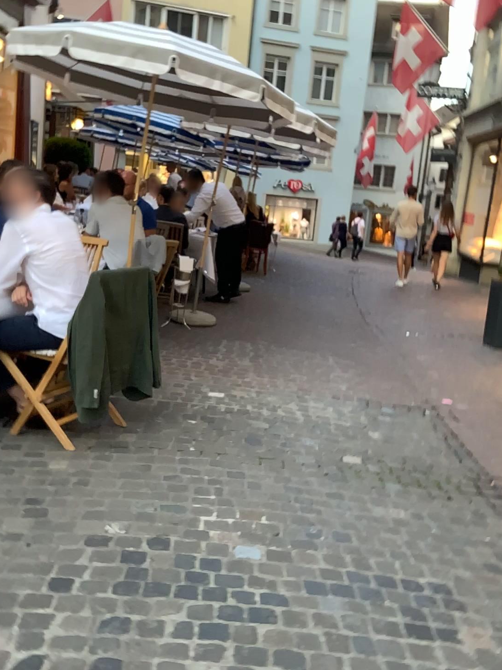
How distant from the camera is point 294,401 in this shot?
4.87m

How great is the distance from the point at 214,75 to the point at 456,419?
8.92 feet

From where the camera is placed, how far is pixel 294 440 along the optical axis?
4.16m

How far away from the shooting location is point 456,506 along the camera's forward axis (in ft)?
11.7

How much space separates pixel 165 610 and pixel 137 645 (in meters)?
0.20

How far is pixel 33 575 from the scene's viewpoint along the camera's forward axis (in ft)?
8.24

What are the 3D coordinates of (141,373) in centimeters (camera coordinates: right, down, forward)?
(-59, 21, 406)

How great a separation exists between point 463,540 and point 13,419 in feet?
7.42

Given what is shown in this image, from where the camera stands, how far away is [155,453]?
3.67 metres

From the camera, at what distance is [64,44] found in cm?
432

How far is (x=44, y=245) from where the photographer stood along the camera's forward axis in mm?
3748

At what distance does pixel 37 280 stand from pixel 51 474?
3.31ft

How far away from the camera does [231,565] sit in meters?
2.71

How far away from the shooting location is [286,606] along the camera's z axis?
2500 millimetres

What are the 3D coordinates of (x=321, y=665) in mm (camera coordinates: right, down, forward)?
(208, 968, 2219)

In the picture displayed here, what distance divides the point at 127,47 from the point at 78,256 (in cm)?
129

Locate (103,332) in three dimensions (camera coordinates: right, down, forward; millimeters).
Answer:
(-732, -14, 3706)

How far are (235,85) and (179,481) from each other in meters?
2.43
